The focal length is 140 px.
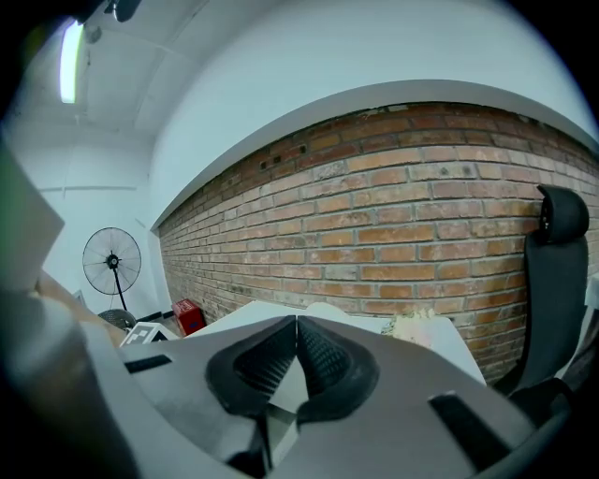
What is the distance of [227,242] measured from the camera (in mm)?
718

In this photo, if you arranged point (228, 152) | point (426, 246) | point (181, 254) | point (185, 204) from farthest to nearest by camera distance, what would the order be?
point (181, 254) → point (185, 204) → point (228, 152) → point (426, 246)

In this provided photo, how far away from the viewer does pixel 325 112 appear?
13.39 inches

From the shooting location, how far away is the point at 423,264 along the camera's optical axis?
0.332 meters

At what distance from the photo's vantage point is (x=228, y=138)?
0.457m

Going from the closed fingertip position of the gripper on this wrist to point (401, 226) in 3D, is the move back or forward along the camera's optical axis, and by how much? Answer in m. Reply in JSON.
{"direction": "forward", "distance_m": 0.249}

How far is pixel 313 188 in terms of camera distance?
0.471 m

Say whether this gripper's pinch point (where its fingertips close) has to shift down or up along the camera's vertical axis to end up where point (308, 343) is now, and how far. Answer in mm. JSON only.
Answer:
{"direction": "down", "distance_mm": 18}

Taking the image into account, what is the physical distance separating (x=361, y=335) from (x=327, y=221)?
1.346 ft

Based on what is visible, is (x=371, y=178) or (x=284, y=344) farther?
(x=371, y=178)

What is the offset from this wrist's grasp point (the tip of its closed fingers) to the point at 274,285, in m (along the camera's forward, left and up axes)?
(0.483, 0.102, -0.132)

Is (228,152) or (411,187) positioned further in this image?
(228,152)

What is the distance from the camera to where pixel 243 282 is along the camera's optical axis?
685 mm

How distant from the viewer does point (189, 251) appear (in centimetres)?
99.8

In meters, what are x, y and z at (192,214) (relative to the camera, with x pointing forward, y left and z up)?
(0.921, 0.826, 0.218)

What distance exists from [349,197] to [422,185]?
0.730 feet

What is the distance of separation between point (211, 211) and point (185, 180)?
256 millimetres

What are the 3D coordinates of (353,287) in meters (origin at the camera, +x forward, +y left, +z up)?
(0.438, -0.175, -0.147)

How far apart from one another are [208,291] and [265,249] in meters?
0.689

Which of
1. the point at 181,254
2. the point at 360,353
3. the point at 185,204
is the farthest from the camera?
the point at 181,254

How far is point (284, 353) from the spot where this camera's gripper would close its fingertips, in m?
0.034

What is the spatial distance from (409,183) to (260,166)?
569mm

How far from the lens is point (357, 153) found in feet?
1.276

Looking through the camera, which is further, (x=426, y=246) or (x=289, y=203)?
(x=289, y=203)

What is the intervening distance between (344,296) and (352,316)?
82mm

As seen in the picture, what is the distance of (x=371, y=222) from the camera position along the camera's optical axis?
396 millimetres

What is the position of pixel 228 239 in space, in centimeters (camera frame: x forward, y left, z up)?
(71.2, 38.2, 1.7)
